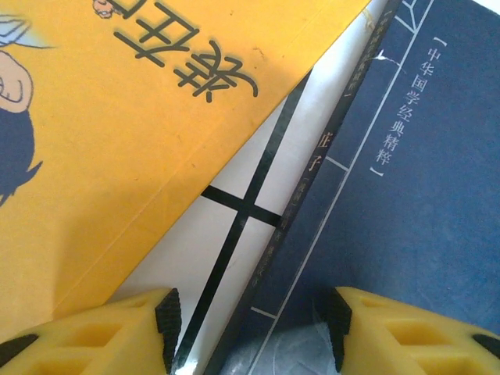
- the yellow book at pixel (117, 141) sideways correction: 3.4 cm left
- Image-frame vertical shift to point the jaws at the yellow book at pixel (117, 141): up
